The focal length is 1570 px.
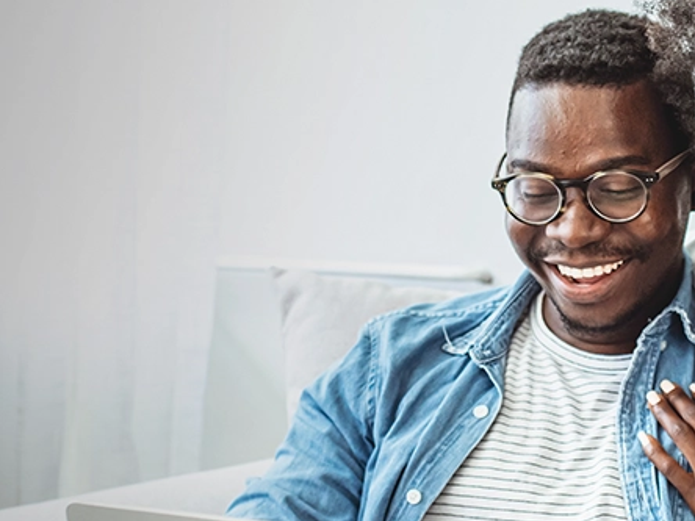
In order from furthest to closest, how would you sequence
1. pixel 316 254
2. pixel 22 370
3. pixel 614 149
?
1. pixel 316 254
2. pixel 22 370
3. pixel 614 149

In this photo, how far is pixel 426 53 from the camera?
2343mm

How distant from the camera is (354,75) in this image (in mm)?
2418

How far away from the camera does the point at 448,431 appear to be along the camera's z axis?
1400mm

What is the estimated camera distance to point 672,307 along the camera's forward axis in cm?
140

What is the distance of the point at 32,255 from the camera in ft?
6.84

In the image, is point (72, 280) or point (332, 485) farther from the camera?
point (72, 280)

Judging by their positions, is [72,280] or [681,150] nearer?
[681,150]

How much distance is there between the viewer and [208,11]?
234cm

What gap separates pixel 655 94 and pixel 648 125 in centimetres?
3

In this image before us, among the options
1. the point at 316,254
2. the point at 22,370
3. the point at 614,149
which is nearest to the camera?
the point at 614,149

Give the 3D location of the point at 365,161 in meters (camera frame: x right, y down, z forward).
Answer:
(0.02, -0.15, 2.41)

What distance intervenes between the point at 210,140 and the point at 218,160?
0.04 metres

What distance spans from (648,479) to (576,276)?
19cm

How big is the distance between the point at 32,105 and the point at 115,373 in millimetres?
410

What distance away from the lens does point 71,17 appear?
2125 millimetres

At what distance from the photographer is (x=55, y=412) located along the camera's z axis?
7.02ft

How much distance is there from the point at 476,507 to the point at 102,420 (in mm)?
980

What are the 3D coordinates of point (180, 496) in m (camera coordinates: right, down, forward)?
(-0.17, 0.25, 1.62)

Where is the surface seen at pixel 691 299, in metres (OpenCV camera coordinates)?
(0.29, 0.03, 1.41)

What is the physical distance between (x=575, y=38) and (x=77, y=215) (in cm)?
96

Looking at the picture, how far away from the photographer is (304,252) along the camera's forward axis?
2477 millimetres
